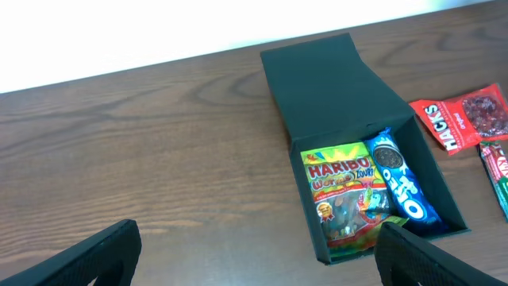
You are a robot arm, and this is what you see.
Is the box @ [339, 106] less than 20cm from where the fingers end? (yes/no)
no

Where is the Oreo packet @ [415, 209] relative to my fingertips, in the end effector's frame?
right 24.3cm, down 19.1cm, forward 23.6cm

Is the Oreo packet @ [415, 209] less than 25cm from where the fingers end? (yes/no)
no

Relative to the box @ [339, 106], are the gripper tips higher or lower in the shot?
lower

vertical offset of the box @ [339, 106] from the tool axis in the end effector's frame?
down 6.4cm

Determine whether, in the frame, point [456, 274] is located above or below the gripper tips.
below

